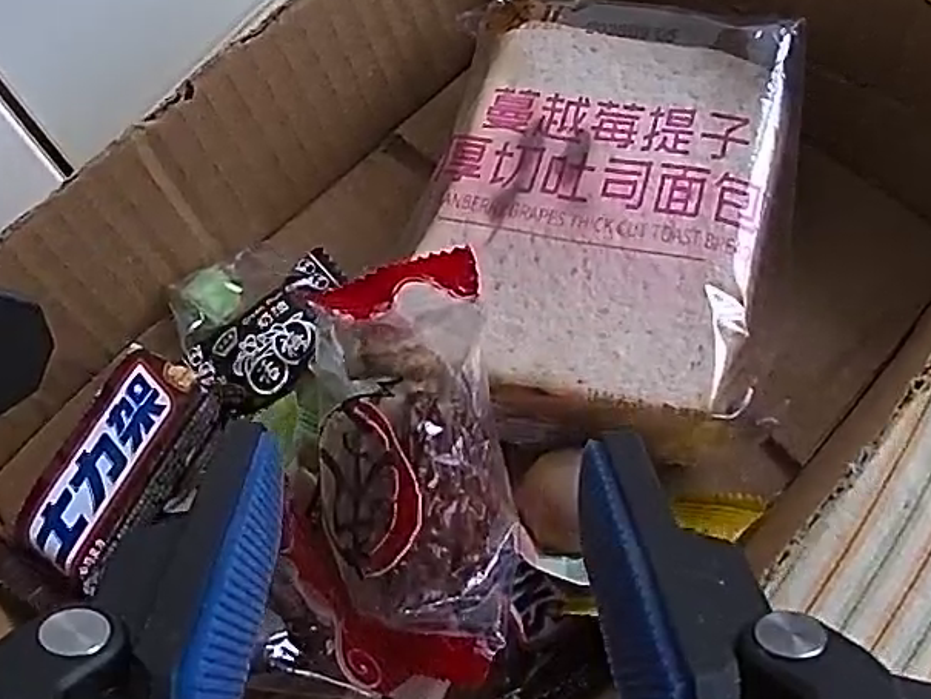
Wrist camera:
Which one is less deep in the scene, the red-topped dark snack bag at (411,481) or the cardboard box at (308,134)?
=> the red-topped dark snack bag
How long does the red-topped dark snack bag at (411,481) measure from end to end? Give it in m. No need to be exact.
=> 0.07 m
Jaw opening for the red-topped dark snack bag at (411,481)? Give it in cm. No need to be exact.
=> 4 cm
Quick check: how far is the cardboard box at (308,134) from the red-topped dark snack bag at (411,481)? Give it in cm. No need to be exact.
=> 13 cm
